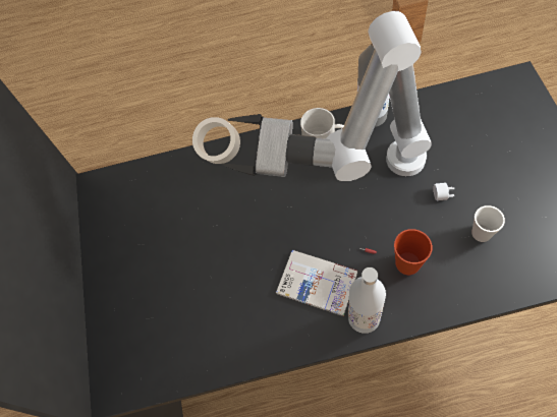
Can you tell how far the bottle near 366,301 is from the camera in feet? No need to be exact. Write numbers in words.
Answer: four feet
Report the depth value at the cup near 487,222. [feet] No need to be exact. Write numbers in words.
Answer: five feet
Range to the book near 317,283 in feet? No need to be exact. Write numbers in words.
Answer: five feet
Does the camera see point 545,96 at a greater distance than point 42,237? (yes/no)
Answer: yes
Range to point 311,92 in feet? No need to be exact. Write numbers in words.
Answer: nine feet
depth from camera for the charger near 442,191
[feet] No need to be exact. Write numbers in words.
Answer: five feet
